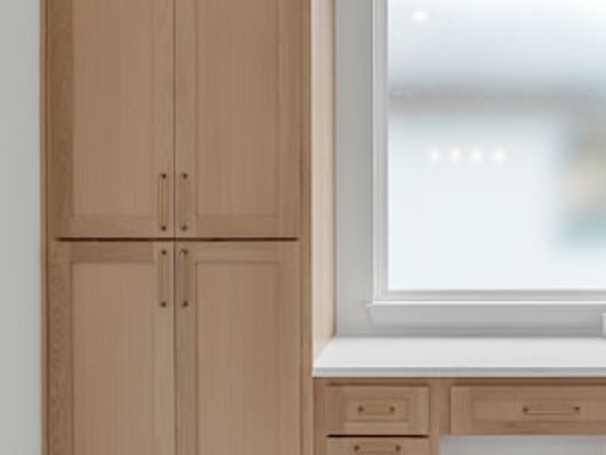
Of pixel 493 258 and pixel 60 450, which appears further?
pixel 493 258

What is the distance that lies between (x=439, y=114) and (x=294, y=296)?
1110mm

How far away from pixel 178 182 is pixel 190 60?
1.18 ft

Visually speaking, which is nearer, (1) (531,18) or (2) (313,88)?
(2) (313,88)

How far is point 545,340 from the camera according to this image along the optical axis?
294 cm

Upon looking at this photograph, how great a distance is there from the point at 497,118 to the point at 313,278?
111 centimetres

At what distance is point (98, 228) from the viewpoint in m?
2.55

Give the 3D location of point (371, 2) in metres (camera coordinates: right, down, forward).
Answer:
(0.27, -0.85, 3.13)

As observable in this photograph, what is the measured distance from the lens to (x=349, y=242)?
10.3ft

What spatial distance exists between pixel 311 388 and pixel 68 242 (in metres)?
0.85

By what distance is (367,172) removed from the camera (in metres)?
3.14

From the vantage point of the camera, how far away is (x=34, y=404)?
8.32ft

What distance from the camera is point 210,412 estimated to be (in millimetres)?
2494

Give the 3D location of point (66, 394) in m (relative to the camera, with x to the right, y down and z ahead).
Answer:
(-0.69, 0.50, 2.55)

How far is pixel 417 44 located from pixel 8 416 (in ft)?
6.33

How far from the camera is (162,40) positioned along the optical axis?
251 centimetres

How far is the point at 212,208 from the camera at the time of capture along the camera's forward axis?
2499 millimetres

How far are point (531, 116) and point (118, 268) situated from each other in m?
1.64

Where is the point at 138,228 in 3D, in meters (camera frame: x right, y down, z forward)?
(-0.48, 0.00, 2.53)

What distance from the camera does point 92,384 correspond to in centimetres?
255
